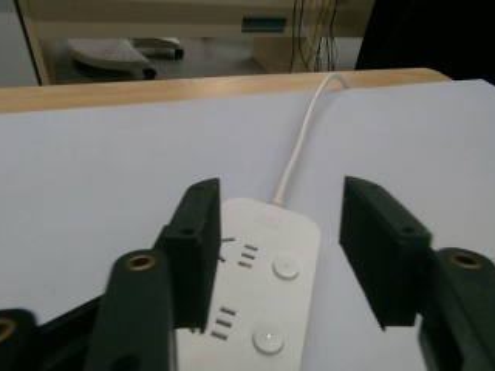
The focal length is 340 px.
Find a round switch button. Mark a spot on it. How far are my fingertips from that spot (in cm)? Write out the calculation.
Where the fingertips would meet: at (276, 207), depth ≈ 11.4 cm
Round switch button: at (268, 334), depth ≈ 15.6 cm
Ahead = object depth - fingertip depth = 15.6 - 11.4 = 4.2 cm
Right of the fingertips ≈ 0.0 cm
Down from the fingertips ≈ 6.2 cm
Straight-line distance = sqrt(ahead^2 + right^2 + down^2) = sqrt(4.2^2 + 0.0^2 + 6.2^2) = 7.5 cm
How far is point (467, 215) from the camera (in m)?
0.29
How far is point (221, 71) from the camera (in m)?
1.78
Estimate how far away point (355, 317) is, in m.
0.20
